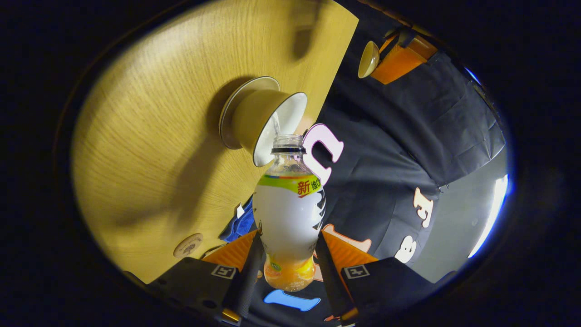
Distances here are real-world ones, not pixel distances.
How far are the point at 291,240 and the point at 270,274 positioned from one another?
0.07m

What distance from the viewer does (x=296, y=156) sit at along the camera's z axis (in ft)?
0.39

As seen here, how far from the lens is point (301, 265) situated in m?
0.11

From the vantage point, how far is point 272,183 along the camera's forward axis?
106 millimetres

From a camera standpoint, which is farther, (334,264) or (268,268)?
(268,268)

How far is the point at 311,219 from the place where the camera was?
0.348ft

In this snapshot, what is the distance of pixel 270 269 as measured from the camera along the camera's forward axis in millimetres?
116

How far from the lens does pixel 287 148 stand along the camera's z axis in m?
0.11

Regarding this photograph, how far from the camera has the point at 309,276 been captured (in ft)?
0.39

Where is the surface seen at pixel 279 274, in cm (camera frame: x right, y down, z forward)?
(-1.2, 13.0, 11.2)

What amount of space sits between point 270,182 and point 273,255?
0.264ft

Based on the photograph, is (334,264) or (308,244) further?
(308,244)

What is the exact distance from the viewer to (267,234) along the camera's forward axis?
107 millimetres

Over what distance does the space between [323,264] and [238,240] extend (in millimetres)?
77

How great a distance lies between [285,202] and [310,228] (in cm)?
3.4

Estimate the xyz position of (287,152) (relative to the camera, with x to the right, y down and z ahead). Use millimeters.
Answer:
(-3, -13, 113)
